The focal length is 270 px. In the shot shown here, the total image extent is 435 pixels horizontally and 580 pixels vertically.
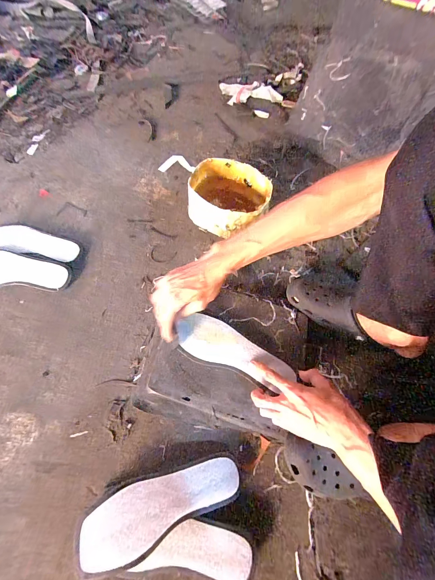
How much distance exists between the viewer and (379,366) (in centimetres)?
51.5

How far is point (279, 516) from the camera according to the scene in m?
0.461

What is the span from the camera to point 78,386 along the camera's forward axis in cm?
53.2

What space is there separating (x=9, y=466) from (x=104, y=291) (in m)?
0.355

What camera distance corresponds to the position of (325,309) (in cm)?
55.0

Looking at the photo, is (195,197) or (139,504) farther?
(195,197)

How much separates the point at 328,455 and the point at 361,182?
0.415 m

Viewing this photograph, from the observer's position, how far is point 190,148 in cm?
79.5

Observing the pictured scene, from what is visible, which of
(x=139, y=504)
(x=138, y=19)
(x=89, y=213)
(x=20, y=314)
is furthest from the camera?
(x=138, y=19)

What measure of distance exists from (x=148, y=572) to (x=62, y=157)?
3.192 ft

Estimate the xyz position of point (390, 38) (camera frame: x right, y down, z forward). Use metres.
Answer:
(0.408, -0.597, 0.620)

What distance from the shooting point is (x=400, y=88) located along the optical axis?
26.69 inches

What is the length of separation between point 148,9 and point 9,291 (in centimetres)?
139.5

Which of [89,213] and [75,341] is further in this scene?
[89,213]

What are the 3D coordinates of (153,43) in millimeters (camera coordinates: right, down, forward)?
(-262, -1010, 1041)

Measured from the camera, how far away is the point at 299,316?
0.563m

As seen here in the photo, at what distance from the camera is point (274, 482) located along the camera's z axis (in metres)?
0.478

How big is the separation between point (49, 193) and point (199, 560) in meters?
0.839

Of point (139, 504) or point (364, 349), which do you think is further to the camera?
point (364, 349)

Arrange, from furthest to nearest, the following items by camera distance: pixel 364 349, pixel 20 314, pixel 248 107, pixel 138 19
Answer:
pixel 138 19 > pixel 248 107 > pixel 20 314 > pixel 364 349

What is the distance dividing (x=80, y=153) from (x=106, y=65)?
1.363 ft

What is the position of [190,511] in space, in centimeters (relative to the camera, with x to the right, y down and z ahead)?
(-4.2, 34.0, 42.6)

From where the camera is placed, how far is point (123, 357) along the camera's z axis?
1.837 ft
